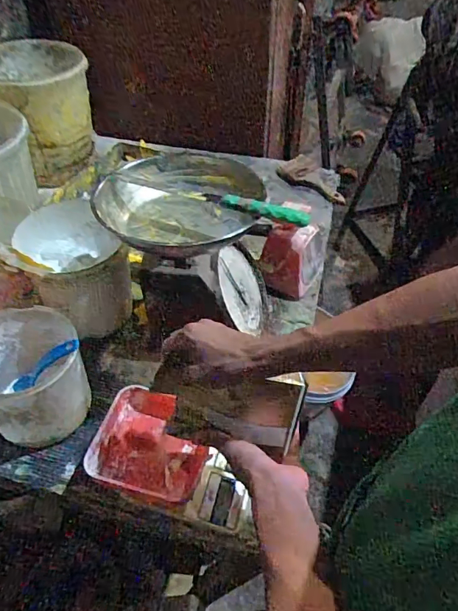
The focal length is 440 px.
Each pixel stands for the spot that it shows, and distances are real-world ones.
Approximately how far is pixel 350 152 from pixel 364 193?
0.31 m

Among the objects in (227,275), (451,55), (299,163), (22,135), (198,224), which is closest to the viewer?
(198,224)

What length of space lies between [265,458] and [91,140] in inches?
37.23

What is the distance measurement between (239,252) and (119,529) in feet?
1.67

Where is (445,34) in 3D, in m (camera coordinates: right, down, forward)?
(0.632, -0.792, 1.293)

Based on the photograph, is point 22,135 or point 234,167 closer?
point 234,167

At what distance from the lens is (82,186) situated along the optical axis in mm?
1086

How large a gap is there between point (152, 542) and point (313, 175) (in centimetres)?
91.4

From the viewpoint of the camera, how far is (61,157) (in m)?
1.07

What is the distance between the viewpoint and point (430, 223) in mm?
1795

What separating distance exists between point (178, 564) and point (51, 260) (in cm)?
56.5

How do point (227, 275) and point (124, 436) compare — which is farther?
point (227, 275)

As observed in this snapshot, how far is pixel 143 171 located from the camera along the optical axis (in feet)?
2.25

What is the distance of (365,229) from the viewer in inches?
77.80

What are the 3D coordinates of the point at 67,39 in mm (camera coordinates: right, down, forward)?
(-392, -645, 1052)

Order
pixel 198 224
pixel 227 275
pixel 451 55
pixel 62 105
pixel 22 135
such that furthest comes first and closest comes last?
pixel 451 55 → pixel 62 105 → pixel 22 135 → pixel 227 275 → pixel 198 224

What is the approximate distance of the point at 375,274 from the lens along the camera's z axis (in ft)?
6.10

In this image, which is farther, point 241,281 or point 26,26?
point 26,26

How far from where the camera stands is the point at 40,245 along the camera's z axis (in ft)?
2.59

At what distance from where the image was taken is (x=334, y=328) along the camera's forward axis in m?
0.41

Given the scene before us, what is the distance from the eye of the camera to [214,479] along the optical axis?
62.2 cm

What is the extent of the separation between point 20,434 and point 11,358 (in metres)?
0.12

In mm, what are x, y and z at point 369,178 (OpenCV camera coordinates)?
(645, -585, 2026)
